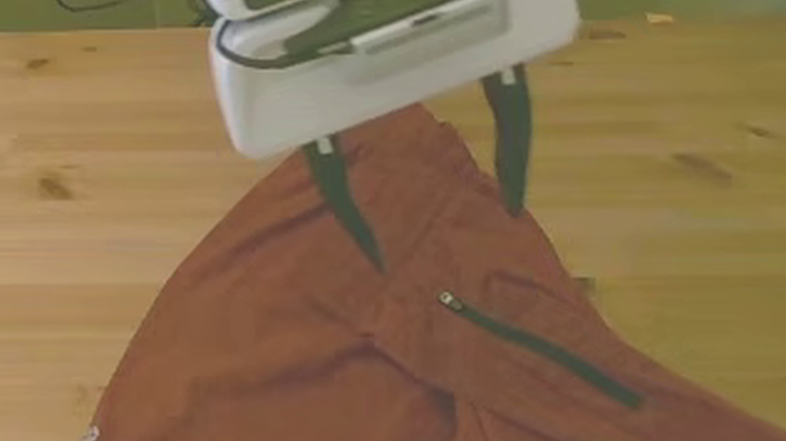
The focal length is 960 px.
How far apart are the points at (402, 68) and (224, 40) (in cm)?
9.8
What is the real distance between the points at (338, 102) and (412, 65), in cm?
4.4
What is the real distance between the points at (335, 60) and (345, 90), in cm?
1.8
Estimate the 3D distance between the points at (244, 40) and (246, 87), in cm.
2.7
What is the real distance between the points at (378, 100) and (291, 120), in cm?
4.8
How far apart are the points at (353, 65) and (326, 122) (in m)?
0.034
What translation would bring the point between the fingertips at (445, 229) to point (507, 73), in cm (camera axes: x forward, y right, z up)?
-3.9, 2.7, 9.2
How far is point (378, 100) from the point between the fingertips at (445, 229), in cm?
10.5
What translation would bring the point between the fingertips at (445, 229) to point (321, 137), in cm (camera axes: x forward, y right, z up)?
-4.6, -7.7, 5.6
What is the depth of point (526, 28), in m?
0.518
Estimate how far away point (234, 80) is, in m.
0.493
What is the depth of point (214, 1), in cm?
48.2
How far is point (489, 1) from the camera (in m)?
0.510
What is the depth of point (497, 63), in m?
0.523
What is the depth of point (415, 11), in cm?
50.6
